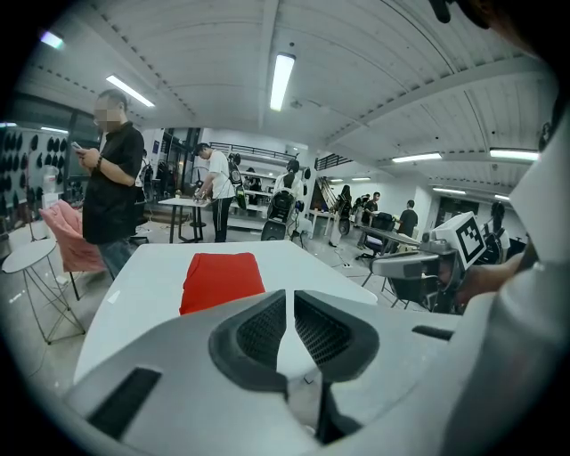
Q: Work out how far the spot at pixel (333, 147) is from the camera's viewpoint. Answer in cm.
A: around 357.1 centimeters
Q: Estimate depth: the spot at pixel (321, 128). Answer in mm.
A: around 2912 millimeters
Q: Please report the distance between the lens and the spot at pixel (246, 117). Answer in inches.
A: around 107.6 inches
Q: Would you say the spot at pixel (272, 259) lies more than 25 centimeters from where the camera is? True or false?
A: true
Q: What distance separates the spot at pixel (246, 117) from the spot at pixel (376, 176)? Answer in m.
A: around 5.539 meters
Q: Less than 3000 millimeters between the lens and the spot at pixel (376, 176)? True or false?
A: false
